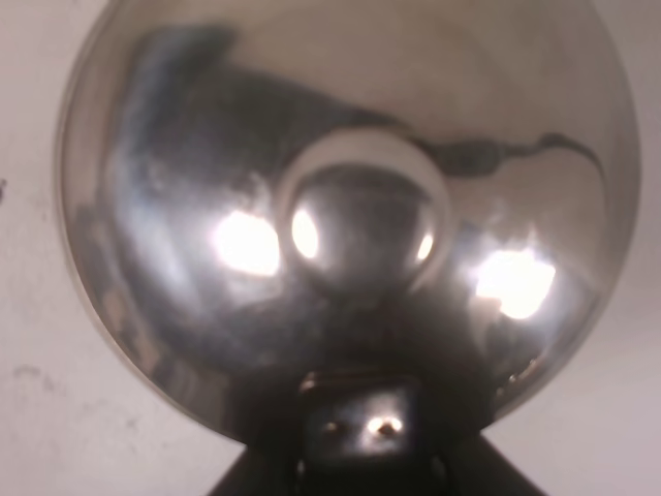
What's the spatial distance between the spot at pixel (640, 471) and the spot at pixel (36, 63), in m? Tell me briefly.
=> About 0.225 meters.
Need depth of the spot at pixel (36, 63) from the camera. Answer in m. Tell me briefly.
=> 0.194 meters.
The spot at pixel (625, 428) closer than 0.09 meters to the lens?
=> No
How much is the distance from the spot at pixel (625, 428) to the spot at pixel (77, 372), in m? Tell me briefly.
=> Somewhere around 0.172 meters.
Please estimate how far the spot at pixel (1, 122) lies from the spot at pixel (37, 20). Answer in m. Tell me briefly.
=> About 0.033 meters apart.
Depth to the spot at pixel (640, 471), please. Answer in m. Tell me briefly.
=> 0.197 meters from the camera.
